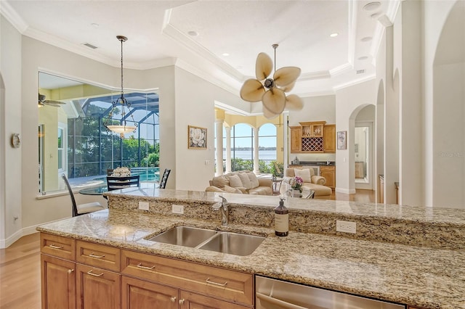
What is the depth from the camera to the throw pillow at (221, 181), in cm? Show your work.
Edges: (211, 181), (228, 181)
Actual size parallel to the image plane ≈ 38.4 cm
Apparent size = 228 − 211 = 17 px
Focal length ≈ 260 px
Distance = focal length × actual size ÷ apparent size = 260 × 38.4 ÷ 17 = 587.3 cm
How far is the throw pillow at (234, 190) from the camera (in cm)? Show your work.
Edges: (223, 188), (242, 193)
Actual size parallel to the image plane ≈ 37.0 cm
Apparent size = √((242 − 223)² + (193 − 188)²) = 20 px
Distance = focal length × actual size ÷ apparent size = 260 × 37.0 ÷ 20 = 481.0 cm
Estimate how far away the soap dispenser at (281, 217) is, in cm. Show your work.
Edges: (281, 197), (281, 236)
Actual size parallel to the image plane ≈ 24.8 cm
Apparent size = 236 − 197 = 39 px
Distance = focal length × actual size ÷ apparent size = 260 × 24.8 ÷ 39 = 165.3 cm
